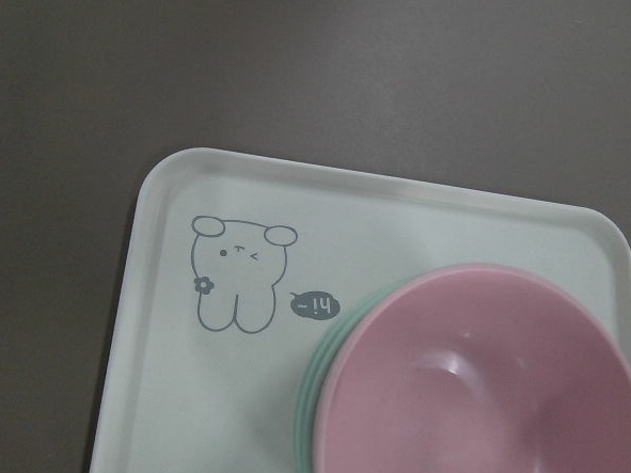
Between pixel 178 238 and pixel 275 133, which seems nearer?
pixel 178 238

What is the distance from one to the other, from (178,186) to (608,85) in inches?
12.54

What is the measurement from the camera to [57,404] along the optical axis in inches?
9.53

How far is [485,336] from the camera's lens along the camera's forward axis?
26.7 cm

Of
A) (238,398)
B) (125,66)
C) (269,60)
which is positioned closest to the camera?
(238,398)

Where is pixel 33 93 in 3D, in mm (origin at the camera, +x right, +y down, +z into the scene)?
(-158, -80, 274)

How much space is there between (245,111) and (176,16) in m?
0.074

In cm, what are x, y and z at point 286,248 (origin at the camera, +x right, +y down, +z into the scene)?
(-1.7, 0.7, 28.5)

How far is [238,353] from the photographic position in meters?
0.266

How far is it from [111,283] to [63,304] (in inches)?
1.00

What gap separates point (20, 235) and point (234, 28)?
175 millimetres

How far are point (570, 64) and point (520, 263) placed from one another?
0.529ft

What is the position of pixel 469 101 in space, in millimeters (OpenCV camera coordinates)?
(104, -91, 338)

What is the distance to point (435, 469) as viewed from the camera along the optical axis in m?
0.263

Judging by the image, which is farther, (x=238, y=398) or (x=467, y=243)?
(x=467, y=243)

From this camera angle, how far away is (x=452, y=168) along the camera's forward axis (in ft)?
1.063

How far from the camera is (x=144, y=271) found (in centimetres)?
26.3

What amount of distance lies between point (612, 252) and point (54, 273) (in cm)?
33.9

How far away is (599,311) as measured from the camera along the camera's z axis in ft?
1.059

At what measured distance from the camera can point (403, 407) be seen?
0.265m

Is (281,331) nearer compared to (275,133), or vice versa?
(281,331)

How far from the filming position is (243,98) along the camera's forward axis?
30.2cm

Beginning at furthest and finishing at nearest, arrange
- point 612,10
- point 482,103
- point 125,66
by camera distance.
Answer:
point 612,10 > point 482,103 > point 125,66
